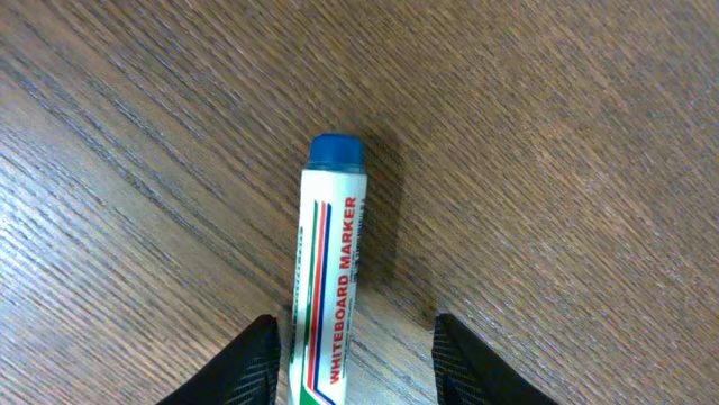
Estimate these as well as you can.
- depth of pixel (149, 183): 9.5 cm
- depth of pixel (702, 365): 11.5 cm
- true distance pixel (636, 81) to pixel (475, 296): 8.0 cm
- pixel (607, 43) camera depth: 10.6 cm
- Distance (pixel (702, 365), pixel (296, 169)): 14.1 cm
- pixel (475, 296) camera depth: 10.6 cm
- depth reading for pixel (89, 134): 9.2 cm
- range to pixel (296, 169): 9.8 cm
